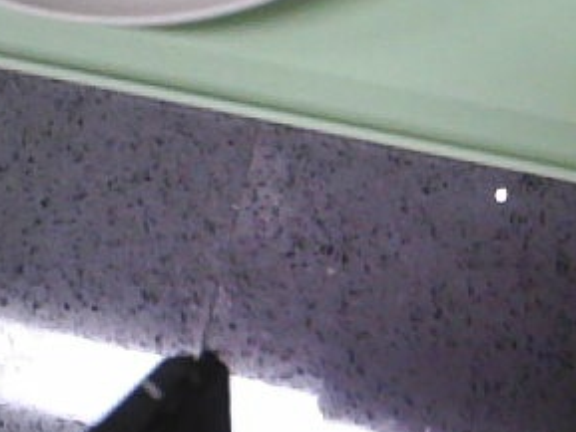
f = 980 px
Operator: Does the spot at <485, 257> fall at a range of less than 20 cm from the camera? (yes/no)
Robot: no
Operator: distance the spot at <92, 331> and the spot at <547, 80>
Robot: 15.1 cm
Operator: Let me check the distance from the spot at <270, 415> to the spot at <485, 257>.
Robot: 7.6 cm
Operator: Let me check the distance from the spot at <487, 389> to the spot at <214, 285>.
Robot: 8.4 cm
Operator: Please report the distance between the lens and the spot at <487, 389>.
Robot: 27.6 cm
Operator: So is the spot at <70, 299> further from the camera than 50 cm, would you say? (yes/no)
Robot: no
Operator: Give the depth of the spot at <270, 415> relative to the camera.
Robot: 28.7 cm
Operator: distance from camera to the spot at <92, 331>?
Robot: 29.9 cm
